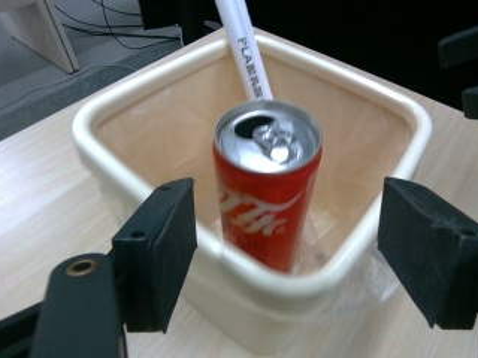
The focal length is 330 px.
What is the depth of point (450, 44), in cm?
27.0
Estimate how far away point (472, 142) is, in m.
0.403
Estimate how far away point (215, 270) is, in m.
0.130
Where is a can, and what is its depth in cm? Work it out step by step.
Position in the image: (268, 137)
Edges: (215, 169), (310, 193)
Size in the image = √((310 - 215)² + (193 - 169)²) = 98 px
True size ≈ 5.1 cm
Distance = focal length × true size / size in the image = 330 × 5.1 / 98 = 17.2 cm
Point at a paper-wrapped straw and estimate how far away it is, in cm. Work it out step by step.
Position in the image: (235, 20)
Edges: (233, 52), (256, 45)
Size in the image = √((256 - 233)² + (52 - 45)²) = 24 px
True size ≈ 1.7 cm
Distance = focal length × true size / size in the image = 330 × 1.7 / 24 = 23.4 cm
